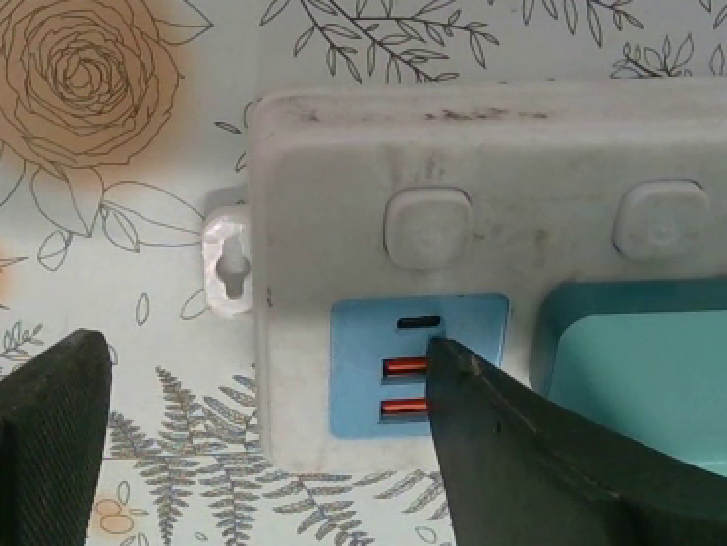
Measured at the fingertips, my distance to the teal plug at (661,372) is 0.069m.
